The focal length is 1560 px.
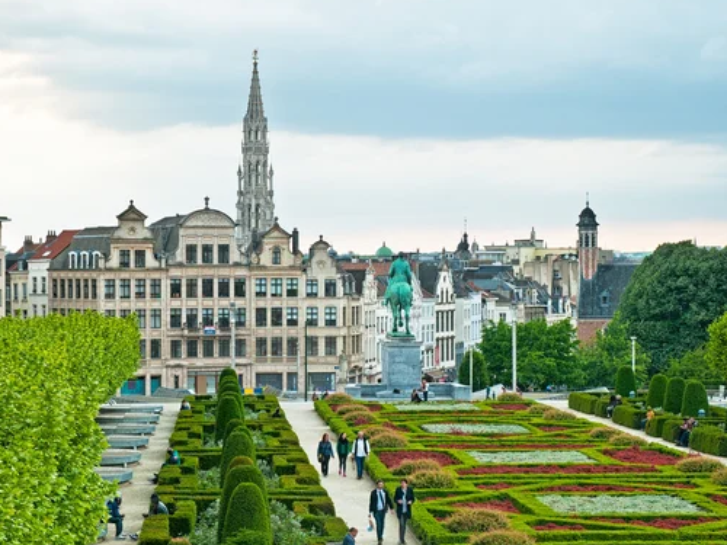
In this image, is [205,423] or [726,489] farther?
[205,423]

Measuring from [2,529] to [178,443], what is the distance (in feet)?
106

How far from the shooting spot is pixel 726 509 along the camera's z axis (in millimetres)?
41208

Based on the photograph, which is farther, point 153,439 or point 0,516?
point 153,439

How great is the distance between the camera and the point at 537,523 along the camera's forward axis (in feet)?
127

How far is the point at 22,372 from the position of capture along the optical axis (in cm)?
3862

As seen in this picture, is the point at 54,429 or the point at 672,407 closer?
the point at 54,429

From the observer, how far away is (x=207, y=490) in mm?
41764

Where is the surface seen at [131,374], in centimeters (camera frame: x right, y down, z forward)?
(-1123, 493, 7565)

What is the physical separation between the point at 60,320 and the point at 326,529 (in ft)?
127

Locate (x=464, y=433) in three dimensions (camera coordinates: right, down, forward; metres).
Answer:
(3.92, 6.26, 60.70)

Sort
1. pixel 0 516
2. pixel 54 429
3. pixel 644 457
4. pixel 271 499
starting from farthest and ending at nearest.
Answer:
pixel 644 457 > pixel 271 499 > pixel 54 429 > pixel 0 516

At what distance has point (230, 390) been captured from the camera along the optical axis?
6135 cm

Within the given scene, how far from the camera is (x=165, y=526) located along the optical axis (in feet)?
116

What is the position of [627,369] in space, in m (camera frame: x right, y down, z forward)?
(13.43, 4.96, 79.71)

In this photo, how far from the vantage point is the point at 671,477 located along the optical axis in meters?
47.5

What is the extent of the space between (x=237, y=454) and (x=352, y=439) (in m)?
18.7

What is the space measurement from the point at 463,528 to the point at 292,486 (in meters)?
6.99

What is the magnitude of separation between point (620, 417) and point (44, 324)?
83.2 feet

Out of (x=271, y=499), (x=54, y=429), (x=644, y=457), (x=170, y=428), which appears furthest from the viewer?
(x=170, y=428)

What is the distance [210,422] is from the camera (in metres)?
63.7

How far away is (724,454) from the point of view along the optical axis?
55.8 meters

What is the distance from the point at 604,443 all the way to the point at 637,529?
67.0 feet
